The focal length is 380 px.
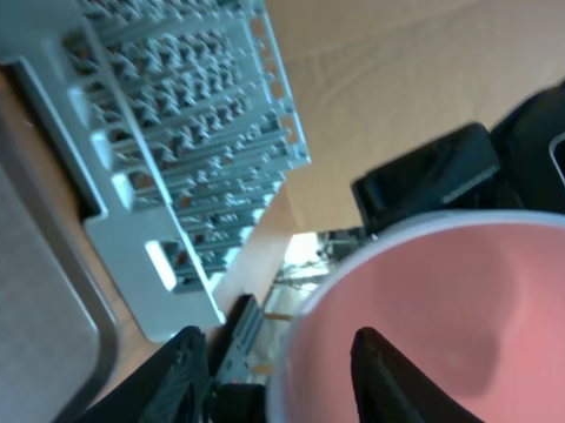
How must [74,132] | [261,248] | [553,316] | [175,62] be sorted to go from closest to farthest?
[553,316]
[74,132]
[175,62]
[261,248]

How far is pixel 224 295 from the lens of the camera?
0.600m

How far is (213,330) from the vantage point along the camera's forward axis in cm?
55.2

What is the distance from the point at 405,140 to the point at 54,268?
71.9 cm

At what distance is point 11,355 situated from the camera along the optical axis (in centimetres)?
28.5

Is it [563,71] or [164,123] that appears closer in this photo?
[164,123]

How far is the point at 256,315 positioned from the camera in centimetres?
64.6

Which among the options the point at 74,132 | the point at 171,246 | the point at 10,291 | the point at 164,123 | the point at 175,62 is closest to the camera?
the point at 10,291

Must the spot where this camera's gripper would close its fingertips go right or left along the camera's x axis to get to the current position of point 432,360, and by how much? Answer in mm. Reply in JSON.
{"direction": "right", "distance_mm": 53}

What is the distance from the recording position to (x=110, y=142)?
1.086ft

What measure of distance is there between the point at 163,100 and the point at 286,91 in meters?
0.324

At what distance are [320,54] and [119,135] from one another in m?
0.581

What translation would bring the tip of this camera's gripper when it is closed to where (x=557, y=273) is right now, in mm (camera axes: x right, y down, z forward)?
(78, -17, 10)

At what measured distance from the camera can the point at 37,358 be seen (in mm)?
304

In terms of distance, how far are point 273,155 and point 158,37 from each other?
0.267 meters

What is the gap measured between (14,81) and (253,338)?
47.1cm

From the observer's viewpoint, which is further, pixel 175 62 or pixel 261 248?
pixel 261 248

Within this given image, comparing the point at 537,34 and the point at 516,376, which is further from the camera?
the point at 537,34

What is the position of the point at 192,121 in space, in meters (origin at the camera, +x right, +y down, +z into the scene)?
(-0.129, -0.129, 0.544)

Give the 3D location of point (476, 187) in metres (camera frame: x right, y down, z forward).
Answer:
(0.087, -0.011, 0.172)

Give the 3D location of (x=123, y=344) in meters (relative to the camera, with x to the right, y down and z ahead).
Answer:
(-0.160, 0.134, 0.378)

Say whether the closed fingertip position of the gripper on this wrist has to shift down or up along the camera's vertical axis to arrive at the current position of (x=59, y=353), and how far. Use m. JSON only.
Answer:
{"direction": "down", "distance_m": 0.088}

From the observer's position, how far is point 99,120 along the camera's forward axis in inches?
12.70

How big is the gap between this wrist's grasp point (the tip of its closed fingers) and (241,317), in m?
0.530

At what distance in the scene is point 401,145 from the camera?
84.4 cm

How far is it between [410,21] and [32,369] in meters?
0.794

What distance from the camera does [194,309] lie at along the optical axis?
0.390 metres
